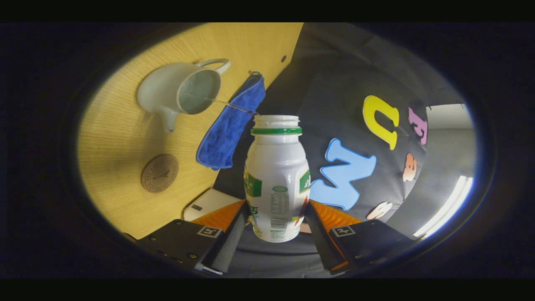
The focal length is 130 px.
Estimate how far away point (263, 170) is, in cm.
9.5
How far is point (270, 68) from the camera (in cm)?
33.9
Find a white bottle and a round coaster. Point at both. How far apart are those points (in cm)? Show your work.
White bottle: at (277, 172), depth ≈ 9.3 cm
Round coaster: at (166, 170), depth ≈ 17.3 cm
Offset across the image ≈ 19.7 cm
Depth offset = 17.3 − 9.3 = 8.0 cm
Distance = √(offset across the image² + depth offset²) = √(19.7² + 8.0²) = 21.3 cm
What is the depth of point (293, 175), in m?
0.094
